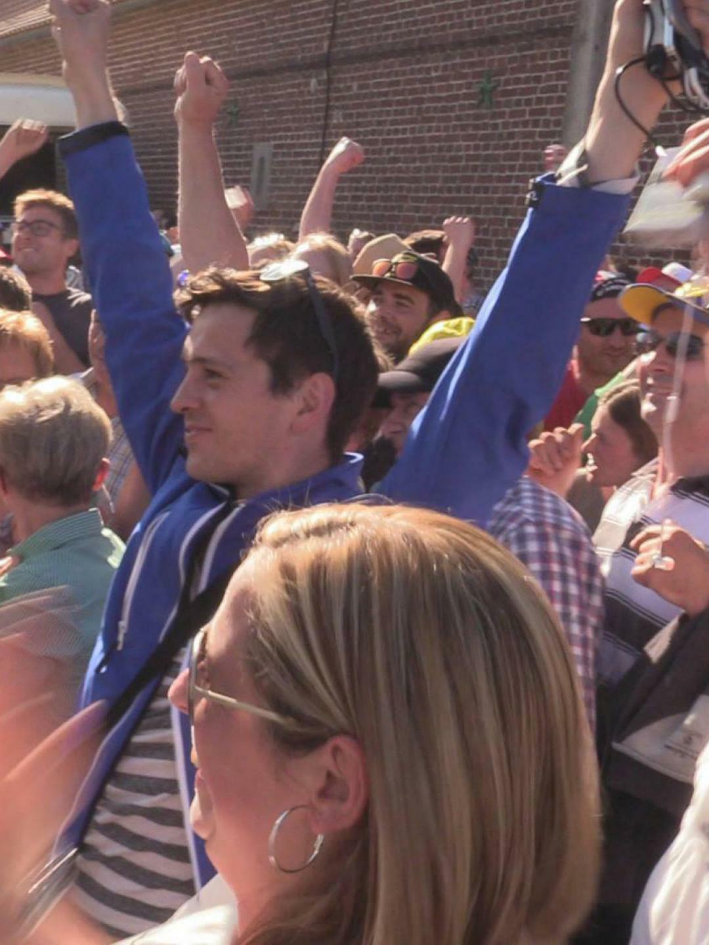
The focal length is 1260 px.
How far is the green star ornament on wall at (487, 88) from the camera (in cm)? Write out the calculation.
Opposite edges: (490, 72), (481, 108)
Actual size ≈ 27.7 cm
Size in the image = √((490 - 481)² + (108 - 72)²) = 37 px
Depth = focal length · actual size / size in the image = 1260 · 27.7 / 37 = 943.3 cm
